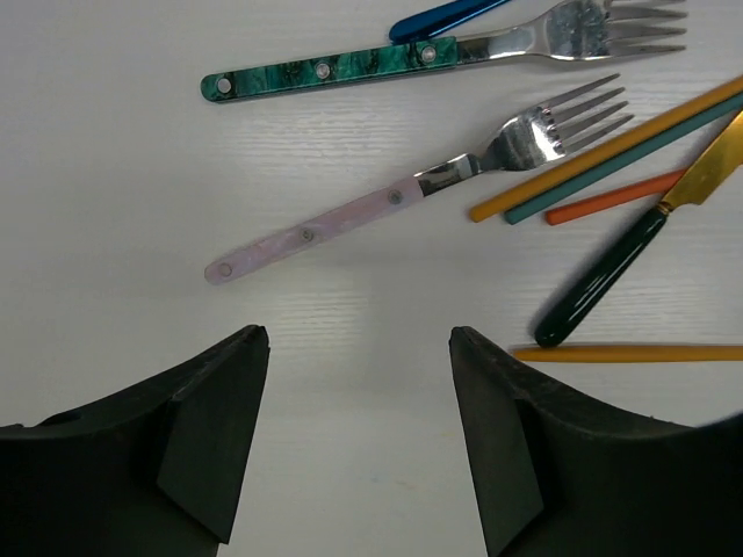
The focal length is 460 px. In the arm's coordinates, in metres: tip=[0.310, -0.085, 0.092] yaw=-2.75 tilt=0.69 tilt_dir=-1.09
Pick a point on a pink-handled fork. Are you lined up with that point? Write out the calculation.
Pink-handled fork: pixel (348, 216)
Spot straight below the gripper: (375, 285)
Error right in the picture ~ -0.013 m
Error up in the picture ~ 0.034 m
Picture right, in the arm's axes = (cos(yaw), sin(yaw)) = (cos(-2.75), sin(-2.75)) = (-0.924, -0.382)
Picture up, in the arm's axes = (-sin(yaw), cos(yaw)) = (0.382, -0.924)
Move = error right * picture right + error up * picture up = -0.013 * (-0.924, -0.382) + 0.034 * (0.382, -0.924) = (0.025, -0.026) m
New position = tip + move = (0.310, -0.085) + (0.025, -0.026) = (0.335, -0.111) m
Length of the move = sqrt(0.025**2 + (-0.026)**2) = 0.036 m
Lined up (within 0.02 m)? 0.036 >= 0.02, so no
